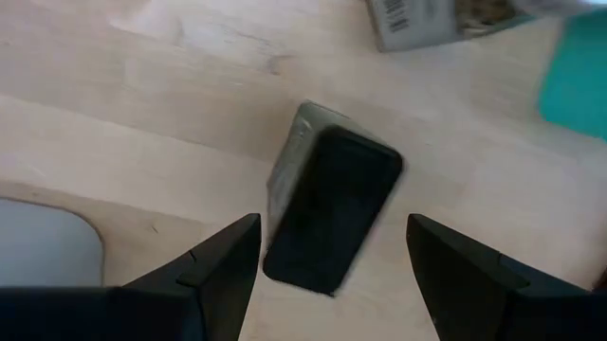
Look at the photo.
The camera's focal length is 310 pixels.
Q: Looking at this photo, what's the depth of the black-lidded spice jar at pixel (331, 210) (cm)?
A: about 9.9 centimeters
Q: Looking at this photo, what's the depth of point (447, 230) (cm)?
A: about 8.9 centimeters
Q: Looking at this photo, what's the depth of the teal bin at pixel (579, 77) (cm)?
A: about 15.9 centimeters
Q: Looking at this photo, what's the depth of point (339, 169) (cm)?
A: about 9.5 centimeters
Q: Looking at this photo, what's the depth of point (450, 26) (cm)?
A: about 9.4 centimeters
